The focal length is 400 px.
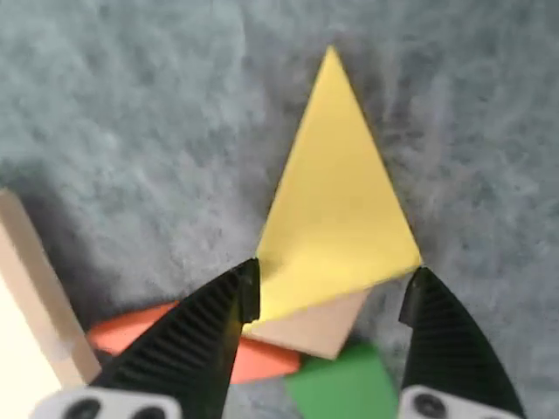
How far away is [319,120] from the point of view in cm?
10.2

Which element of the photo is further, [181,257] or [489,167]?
[181,257]

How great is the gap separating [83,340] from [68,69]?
9.2 cm

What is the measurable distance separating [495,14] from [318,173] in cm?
5.6

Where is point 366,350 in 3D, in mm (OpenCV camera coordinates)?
(33, 52, 142)

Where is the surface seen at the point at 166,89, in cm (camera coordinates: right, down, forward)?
(-2.9, -3.1, 10.6)

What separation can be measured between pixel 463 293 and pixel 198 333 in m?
0.089

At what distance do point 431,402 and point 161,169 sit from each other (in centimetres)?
8.9

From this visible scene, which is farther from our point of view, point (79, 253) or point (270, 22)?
point (79, 253)

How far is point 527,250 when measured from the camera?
122 millimetres

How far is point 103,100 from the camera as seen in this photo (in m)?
0.109

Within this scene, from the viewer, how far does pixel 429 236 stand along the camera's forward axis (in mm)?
123

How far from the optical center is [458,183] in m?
0.114

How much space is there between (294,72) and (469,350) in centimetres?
7.8

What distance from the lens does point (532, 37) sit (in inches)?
3.78

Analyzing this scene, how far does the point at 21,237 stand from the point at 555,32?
6.09 inches

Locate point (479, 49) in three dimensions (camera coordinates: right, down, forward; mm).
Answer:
(50, -38, 98)

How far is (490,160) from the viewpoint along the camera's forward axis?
0.110 meters

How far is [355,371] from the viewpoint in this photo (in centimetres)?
14.2

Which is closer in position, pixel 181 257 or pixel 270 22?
pixel 270 22

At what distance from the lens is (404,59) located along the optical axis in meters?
0.100
